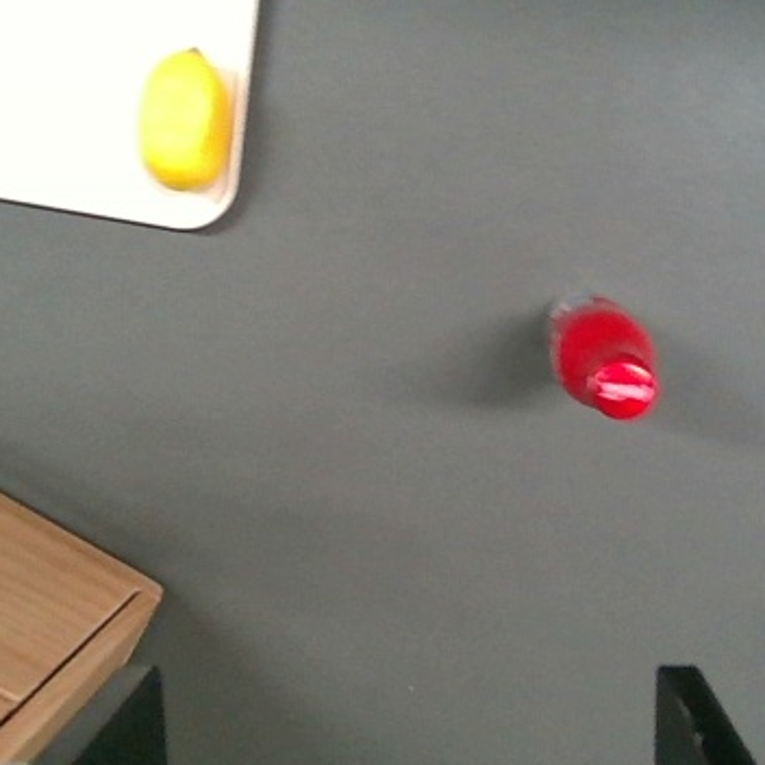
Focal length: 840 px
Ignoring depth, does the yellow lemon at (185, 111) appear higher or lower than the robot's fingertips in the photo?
Higher
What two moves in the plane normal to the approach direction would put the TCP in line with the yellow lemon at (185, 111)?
Left 149 millimetres, then up 175 millimetres
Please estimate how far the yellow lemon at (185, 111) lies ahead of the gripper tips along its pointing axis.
~358 millimetres
